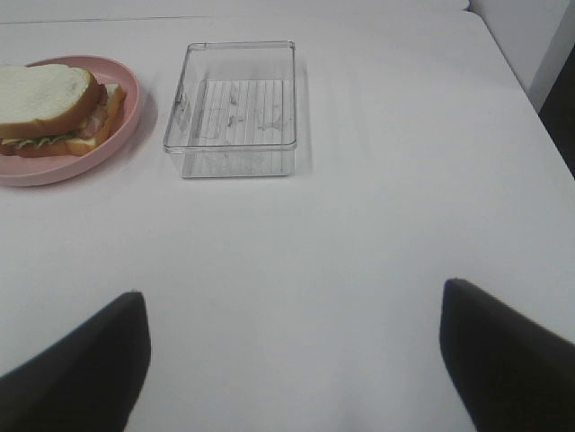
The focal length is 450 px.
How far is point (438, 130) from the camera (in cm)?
51.4
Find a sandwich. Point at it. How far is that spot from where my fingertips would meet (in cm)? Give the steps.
Where the fingertips would meet: at (288, 316), depth ≈ 12.0 cm
Sandwich: at (57, 112), depth ≈ 46.6 cm
Ahead = object depth - fingertip depth = 46.6 - 12.0 = 34.6 cm
Right of the fingertips ≈ -23.7 cm
Down from the fingertips ≈ -12.1 cm
Distance = sqrt(ahead^2 + right^2 + down^2) = sqrt(34.6^2 + (-23.7)^2 + (-12.1)^2) = 43.6 cm
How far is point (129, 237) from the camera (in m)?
0.433
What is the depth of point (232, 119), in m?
0.538
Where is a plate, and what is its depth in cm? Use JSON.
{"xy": [19, 171], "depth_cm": 48.5}
